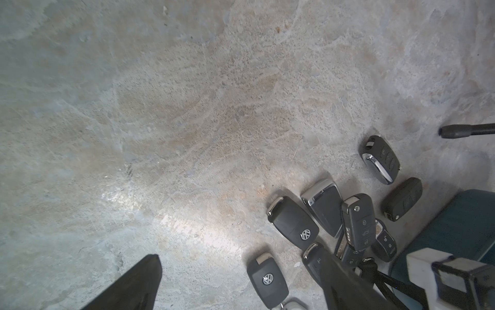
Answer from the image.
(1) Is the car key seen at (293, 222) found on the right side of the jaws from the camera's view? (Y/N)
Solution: Y
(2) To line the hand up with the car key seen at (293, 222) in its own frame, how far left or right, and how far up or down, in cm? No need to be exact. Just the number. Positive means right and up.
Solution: (5, -4)
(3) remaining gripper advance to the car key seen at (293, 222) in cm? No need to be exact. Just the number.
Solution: 7
